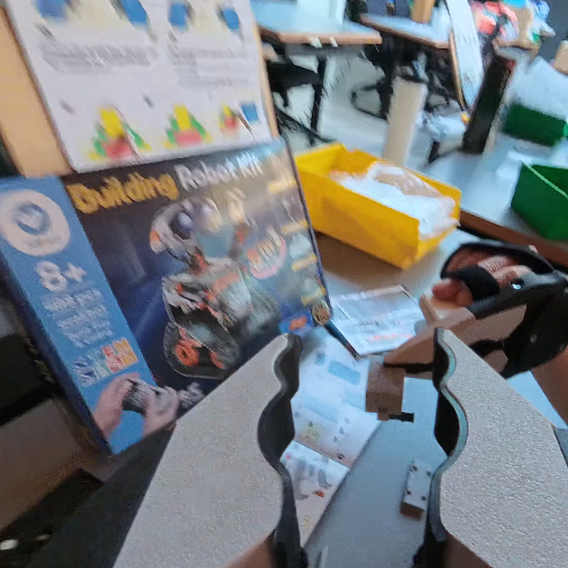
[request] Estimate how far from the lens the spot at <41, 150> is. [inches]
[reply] 18
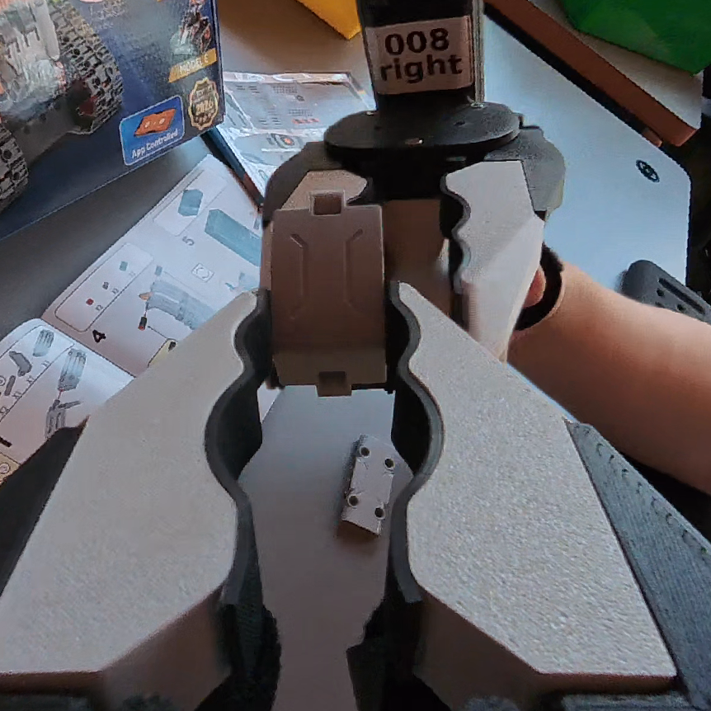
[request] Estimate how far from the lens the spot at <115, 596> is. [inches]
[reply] 3
